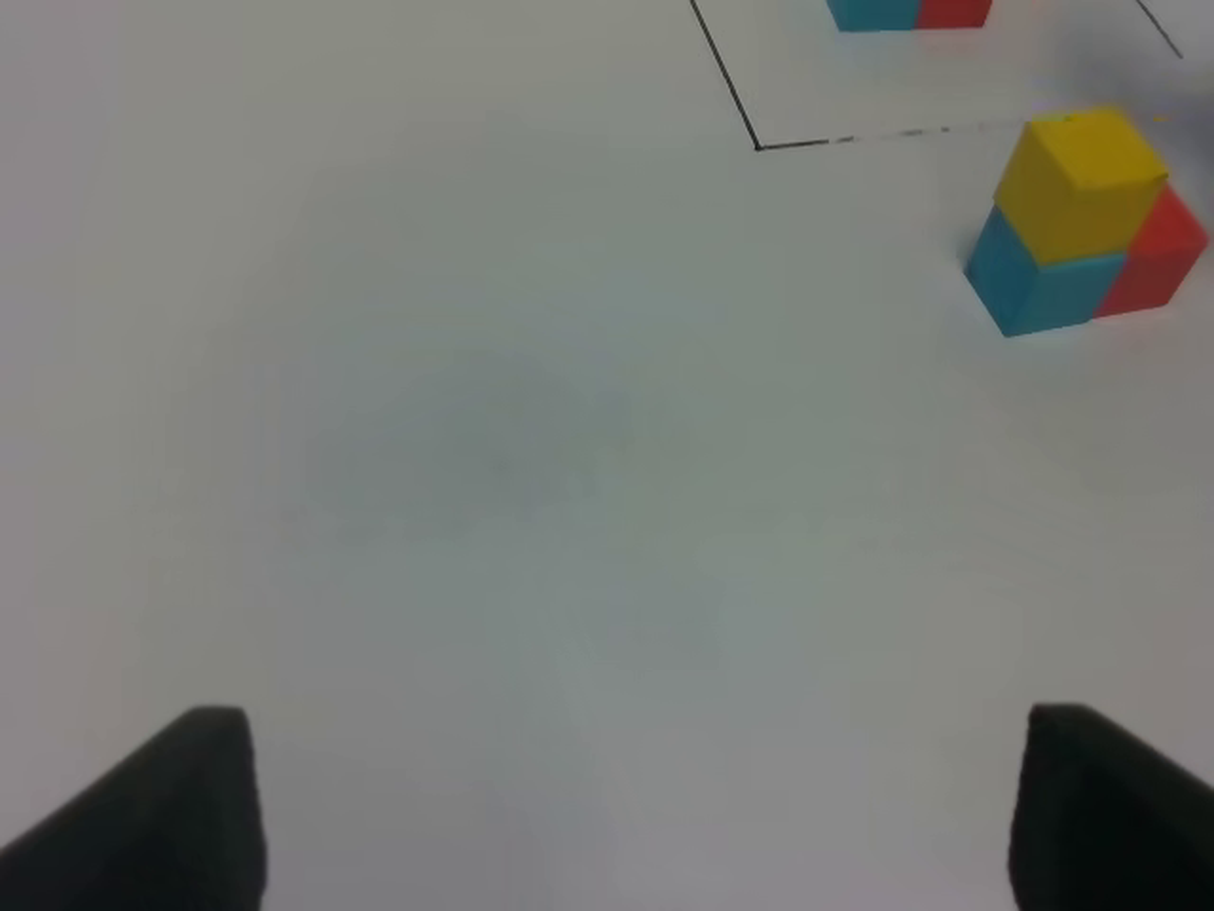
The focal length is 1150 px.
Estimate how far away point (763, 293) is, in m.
0.463
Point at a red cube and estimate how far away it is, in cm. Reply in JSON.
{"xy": [1169, 241], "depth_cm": 45.1}
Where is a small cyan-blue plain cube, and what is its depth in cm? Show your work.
Location: (1030, 298)
Endpoints: (969, 259), (1097, 307)
Apparent size = √((1097 - 969)² + (307 - 259)²) = 137 px
Actual size ≈ 5.4 cm
Distance from the camera = focal length × actual size / apparent size = 1150 × 5.4 / 137 = 45.3 cm
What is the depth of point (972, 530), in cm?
40.9
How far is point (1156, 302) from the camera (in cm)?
48.0
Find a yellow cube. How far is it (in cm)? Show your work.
Location: (1082, 185)
Endpoints: (1067, 116), (1095, 255)
Apparent size = √((1095 - 1067)² + (255 - 116)²) = 142 px
Actual size ≈ 5.3 cm
Distance from the camera = focal length × actual size / apparent size = 1150 × 5.3 / 142 = 42.9 cm
